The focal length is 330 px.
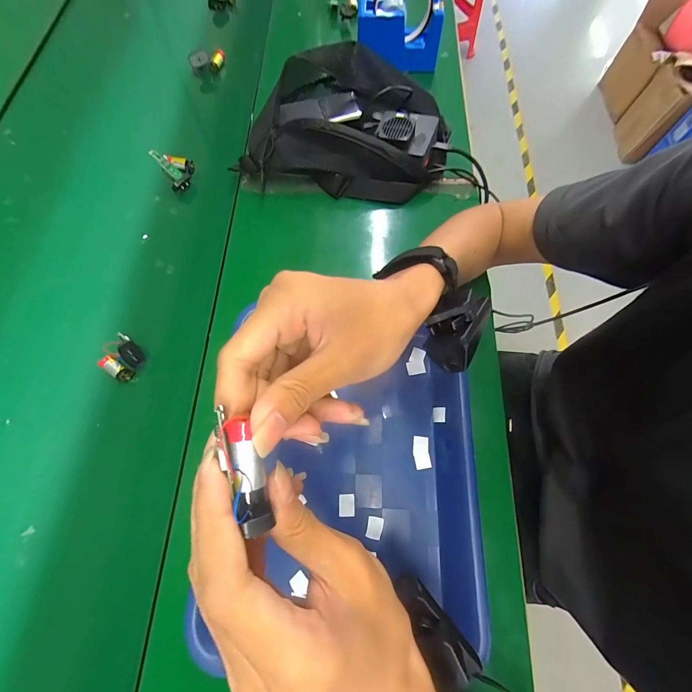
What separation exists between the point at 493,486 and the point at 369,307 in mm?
293

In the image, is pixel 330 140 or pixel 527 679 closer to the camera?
pixel 527 679

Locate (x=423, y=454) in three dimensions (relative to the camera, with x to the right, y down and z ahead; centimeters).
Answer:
(8.1, 11.3, 34.0)

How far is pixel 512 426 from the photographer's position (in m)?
0.424

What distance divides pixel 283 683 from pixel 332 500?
0.224 metres

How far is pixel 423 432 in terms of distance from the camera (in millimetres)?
348

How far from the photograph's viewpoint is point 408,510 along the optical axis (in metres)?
0.326

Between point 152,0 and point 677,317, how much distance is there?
130.0 centimetres

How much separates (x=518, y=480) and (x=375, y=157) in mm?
449

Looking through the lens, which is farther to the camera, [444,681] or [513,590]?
[513,590]

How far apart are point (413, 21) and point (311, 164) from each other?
30.4cm

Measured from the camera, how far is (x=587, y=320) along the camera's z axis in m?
0.461

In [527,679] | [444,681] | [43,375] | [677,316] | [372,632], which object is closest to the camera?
[372,632]

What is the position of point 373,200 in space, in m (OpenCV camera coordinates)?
(0.039, -0.204, 0.459)

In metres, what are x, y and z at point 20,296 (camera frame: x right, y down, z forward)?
(-0.409, -0.062, 0.409)

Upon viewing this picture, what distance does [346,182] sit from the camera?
45.9 centimetres

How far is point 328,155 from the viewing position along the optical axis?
444 mm

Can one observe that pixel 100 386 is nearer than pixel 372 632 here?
No

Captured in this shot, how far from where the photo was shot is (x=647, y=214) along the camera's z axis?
21.5 cm

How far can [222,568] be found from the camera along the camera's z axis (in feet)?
0.366

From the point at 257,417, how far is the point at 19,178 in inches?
24.77

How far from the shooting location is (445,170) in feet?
1.492

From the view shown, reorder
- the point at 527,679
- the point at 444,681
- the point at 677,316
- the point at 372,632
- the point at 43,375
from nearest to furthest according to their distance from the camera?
1. the point at 372,632
2. the point at 444,681
3. the point at 677,316
4. the point at 527,679
5. the point at 43,375
